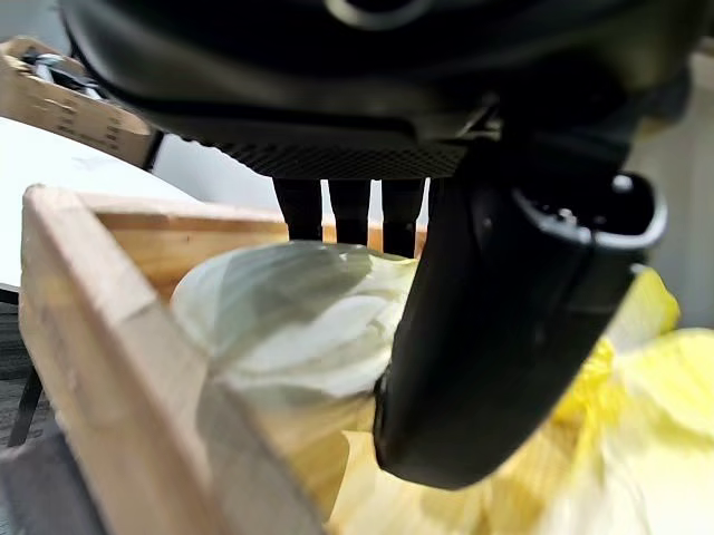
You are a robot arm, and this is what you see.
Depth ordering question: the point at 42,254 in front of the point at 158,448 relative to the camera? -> no
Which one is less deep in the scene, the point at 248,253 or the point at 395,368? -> the point at 395,368
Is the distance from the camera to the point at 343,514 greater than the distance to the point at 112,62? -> yes
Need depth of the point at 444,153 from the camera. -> about 6.1 centimetres
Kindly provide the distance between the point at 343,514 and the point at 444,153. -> about 13.7 centimetres
